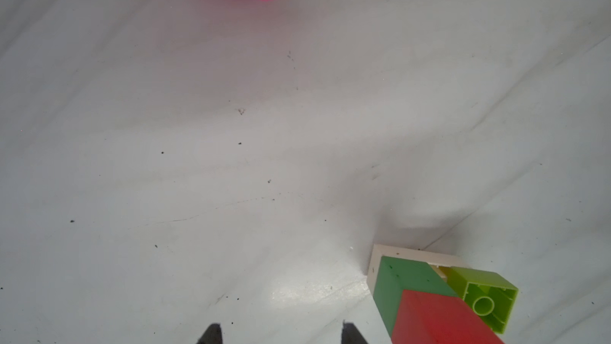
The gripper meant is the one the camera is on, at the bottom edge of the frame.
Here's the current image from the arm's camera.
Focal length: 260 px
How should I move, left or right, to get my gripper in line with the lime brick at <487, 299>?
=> Right, as far as I can tell.
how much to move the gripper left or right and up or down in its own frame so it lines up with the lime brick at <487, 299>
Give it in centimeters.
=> Go 13.0 cm right and 4.1 cm down.
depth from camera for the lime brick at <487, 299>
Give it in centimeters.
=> 16.3 cm from the camera.
